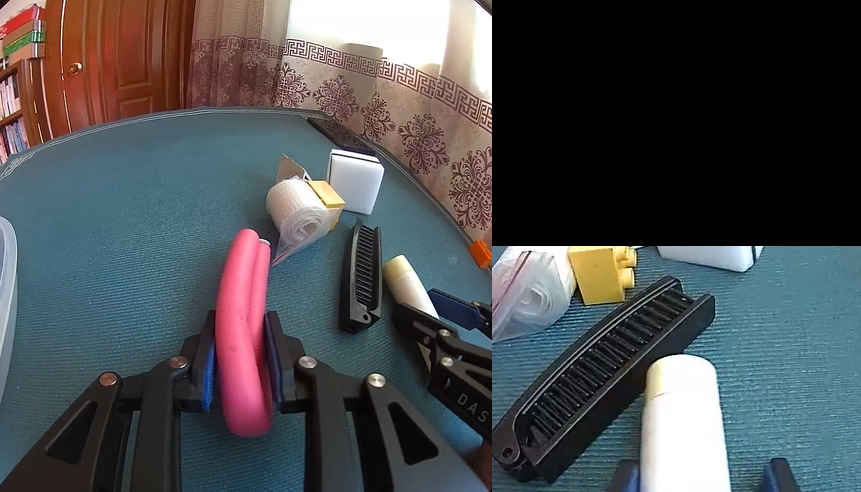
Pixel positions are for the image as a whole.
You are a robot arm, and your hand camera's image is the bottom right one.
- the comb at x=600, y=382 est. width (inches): 1.2
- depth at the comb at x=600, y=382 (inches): 5.5
